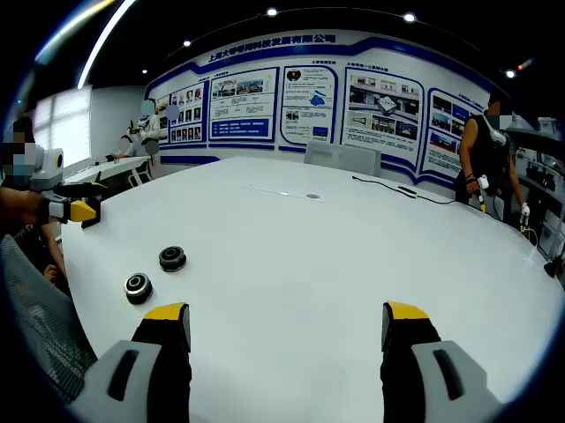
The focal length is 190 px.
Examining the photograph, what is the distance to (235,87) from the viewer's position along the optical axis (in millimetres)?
2064

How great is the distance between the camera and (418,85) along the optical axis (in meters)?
1.28

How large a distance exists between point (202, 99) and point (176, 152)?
1.14 m

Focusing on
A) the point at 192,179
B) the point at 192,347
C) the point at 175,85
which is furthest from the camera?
the point at 175,85

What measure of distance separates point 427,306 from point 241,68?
2.91 meters

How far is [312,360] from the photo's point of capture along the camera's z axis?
0.14m

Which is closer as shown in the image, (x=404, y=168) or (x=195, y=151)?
(x=404, y=168)

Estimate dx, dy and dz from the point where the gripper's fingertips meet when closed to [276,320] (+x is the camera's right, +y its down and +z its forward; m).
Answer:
(-0.014, 0.049, 0.056)

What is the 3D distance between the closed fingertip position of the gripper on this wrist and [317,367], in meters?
0.08

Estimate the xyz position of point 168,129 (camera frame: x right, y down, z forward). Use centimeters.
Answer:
(-224.3, -168.7, 273.9)

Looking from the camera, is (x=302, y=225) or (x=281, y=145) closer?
(x=302, y=225)

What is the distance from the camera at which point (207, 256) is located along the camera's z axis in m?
0.27

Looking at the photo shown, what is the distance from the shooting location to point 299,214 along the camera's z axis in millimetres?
432

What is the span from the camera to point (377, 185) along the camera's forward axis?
782mm

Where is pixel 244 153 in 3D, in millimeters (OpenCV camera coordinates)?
(-592, -912, 2470)

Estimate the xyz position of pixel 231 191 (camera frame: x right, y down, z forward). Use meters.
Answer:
(-0.169, -0.084, 0.559)

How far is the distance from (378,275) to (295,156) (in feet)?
7.12

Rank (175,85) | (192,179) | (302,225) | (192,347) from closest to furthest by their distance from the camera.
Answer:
(192,347), (302,225), (192,179), (175,85)

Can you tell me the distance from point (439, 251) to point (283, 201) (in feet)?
1.36

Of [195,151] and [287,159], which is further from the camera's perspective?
[195,151]

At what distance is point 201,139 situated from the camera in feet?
8.52

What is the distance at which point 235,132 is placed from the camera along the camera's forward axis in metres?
2.37

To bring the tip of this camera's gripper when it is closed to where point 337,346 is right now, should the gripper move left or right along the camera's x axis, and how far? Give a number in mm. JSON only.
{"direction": "right", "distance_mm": 48}

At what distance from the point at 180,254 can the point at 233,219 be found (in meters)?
0.16

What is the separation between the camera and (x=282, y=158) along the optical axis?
2308 millimetres

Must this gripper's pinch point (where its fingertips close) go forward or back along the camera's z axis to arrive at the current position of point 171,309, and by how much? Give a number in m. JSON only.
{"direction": "back", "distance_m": 0.046}

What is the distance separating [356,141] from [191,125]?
2565 mm
